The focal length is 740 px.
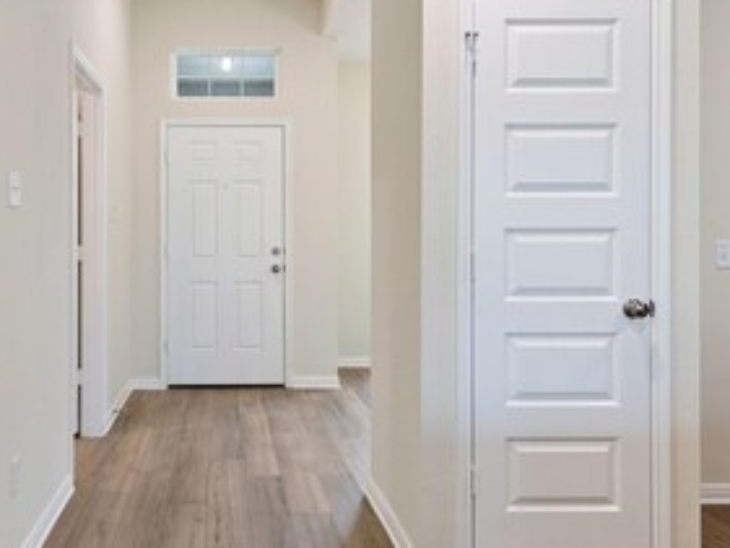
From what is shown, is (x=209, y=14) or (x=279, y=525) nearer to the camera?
(x=279, y=525)

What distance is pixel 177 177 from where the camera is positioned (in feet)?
18.5

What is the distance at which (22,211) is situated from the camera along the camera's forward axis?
8.06 feet

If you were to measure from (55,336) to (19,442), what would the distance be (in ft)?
2.17

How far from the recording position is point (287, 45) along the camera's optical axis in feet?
19.0

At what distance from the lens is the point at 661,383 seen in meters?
2.75

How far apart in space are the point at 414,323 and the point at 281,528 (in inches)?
40.2

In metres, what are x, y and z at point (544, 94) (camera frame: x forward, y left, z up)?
(2.67, -0.58, 0.61)

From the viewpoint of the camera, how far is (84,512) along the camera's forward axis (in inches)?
119

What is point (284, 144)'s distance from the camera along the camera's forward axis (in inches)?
229

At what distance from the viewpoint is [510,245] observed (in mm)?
2671

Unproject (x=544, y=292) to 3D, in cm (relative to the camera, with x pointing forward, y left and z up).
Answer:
(269, -59, -6)

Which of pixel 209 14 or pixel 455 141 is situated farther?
pixel 209 14

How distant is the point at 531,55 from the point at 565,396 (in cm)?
117

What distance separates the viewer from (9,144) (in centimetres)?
229

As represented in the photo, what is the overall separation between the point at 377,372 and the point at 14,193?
5.68 ft

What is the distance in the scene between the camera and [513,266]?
2673 millimetres

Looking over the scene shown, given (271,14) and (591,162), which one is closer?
(591,162)

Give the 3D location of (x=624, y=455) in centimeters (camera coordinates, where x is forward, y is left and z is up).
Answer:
(275, -86, -62)

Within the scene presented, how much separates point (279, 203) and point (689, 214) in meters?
3.55

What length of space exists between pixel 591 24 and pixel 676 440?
1452 mm
